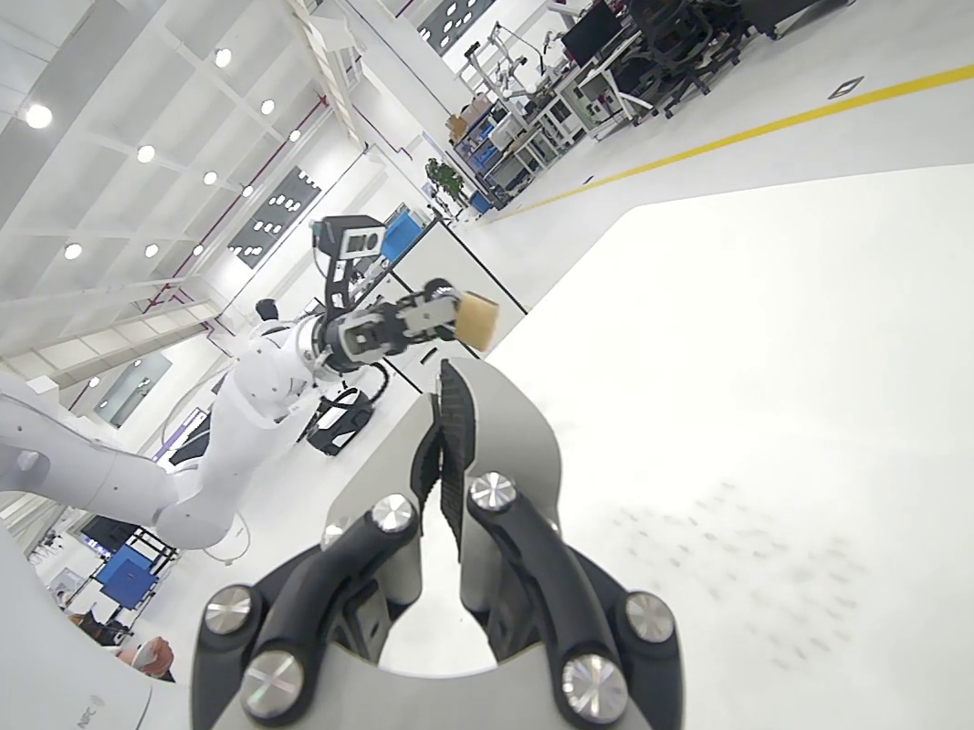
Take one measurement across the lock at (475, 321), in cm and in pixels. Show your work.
Real size ≈ 4.4 cm
Opposite edges: (468, 347), (483, 297)
Apparent size = sqrt((483 - 468)^2 + (347 - 297)^2) = 52 px
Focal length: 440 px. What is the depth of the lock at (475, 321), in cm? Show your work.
Depth = focal length * real size / apparent size = 440 * 4.4 / 52 = 37.2 cm
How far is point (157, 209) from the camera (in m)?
5.12
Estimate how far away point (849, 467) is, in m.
0.21
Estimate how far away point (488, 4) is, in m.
5.86
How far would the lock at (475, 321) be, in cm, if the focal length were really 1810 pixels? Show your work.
Depth = focal length * real size / apparent size = 1810 * 4.4 / 52 = 153.2 cm
